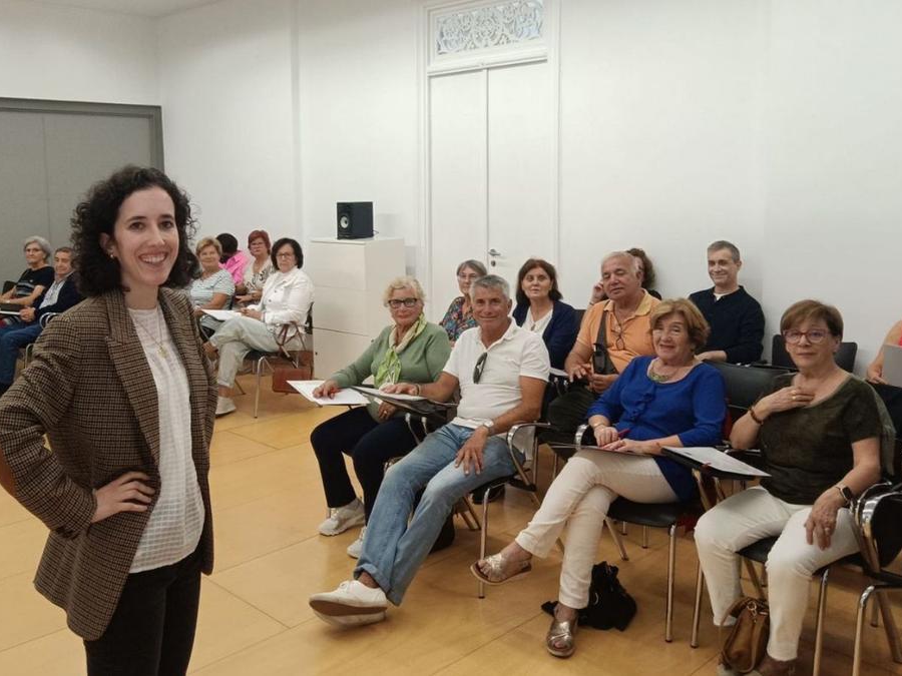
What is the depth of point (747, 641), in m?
2.988
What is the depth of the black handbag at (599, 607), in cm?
343.6
